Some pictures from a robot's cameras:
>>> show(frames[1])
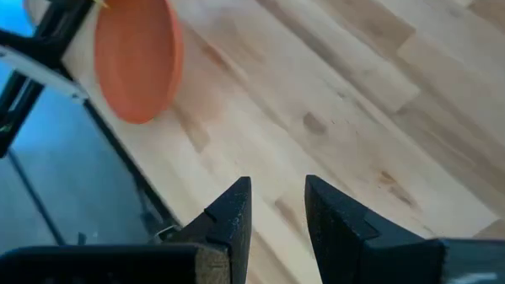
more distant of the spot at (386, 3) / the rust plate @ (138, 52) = The rust plate @ (138, 52)
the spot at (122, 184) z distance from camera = 1559 millimeters
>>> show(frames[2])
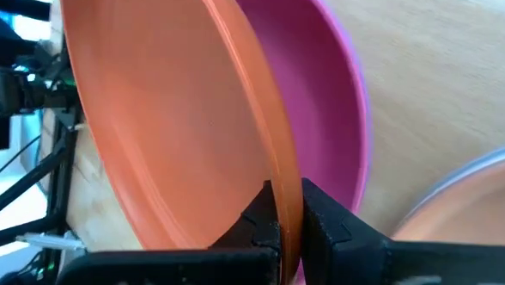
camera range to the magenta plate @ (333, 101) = 149 millimeters
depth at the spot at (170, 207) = 180 millimeters
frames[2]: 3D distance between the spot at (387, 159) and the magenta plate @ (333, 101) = 41 millimeters
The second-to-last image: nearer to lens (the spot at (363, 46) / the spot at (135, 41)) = The spot at (363, 46)
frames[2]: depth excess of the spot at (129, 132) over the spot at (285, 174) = 118 millimeters
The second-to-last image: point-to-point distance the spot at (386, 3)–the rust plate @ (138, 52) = 365 millimeters
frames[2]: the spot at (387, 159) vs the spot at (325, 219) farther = The spot at (387, 159)
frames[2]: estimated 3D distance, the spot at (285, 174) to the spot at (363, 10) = 110 millimeters
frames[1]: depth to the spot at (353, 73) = 326 millimeters
